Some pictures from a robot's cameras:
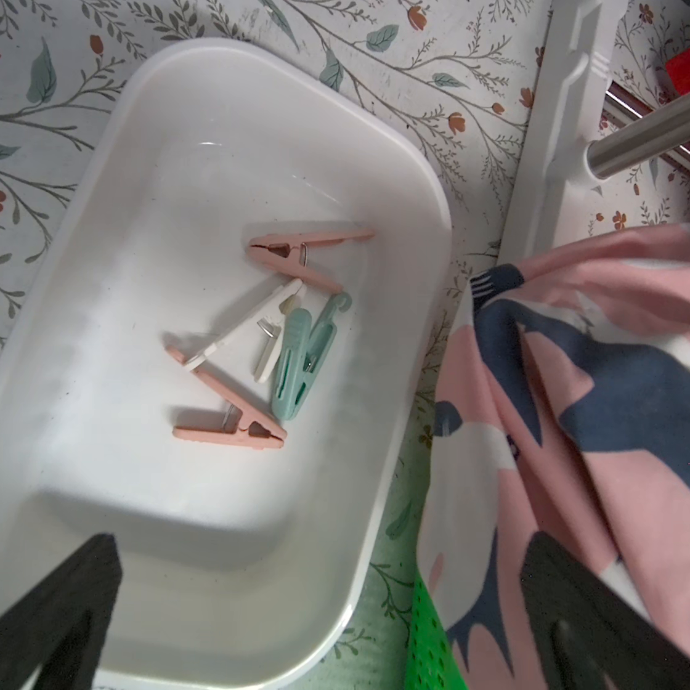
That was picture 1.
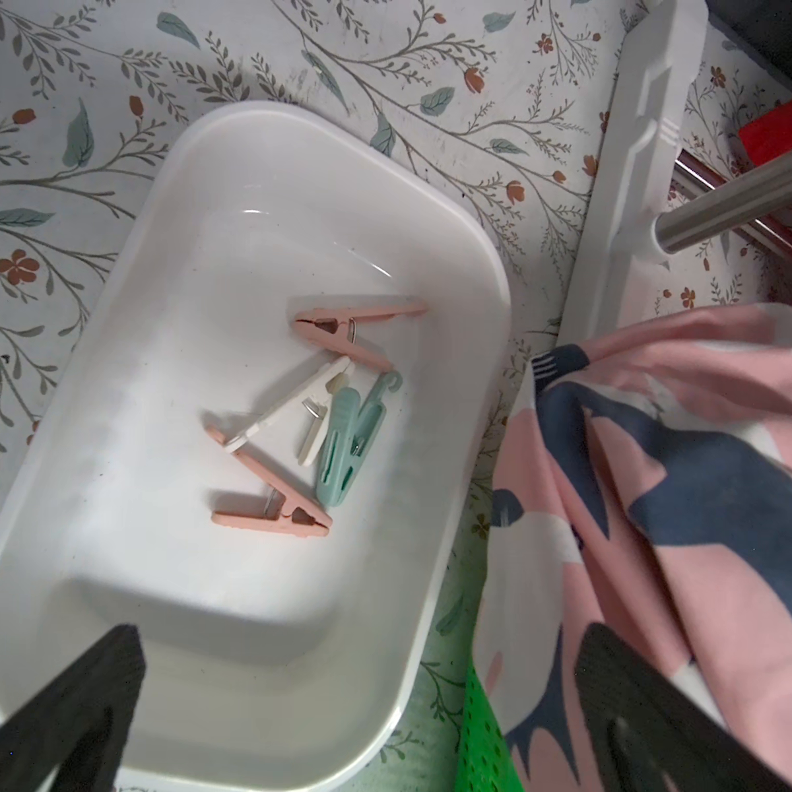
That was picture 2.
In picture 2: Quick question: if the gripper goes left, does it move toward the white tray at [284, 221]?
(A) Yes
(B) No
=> (A)
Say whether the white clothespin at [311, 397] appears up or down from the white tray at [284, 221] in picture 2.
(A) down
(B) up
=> (A)
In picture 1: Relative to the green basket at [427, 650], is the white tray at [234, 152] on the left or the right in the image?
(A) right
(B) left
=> (B)
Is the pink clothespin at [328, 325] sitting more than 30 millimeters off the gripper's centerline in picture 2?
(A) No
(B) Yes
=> (A)
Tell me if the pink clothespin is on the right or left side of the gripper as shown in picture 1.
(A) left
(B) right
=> (A)
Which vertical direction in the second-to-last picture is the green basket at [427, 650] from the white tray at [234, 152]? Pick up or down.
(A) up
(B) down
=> (B)
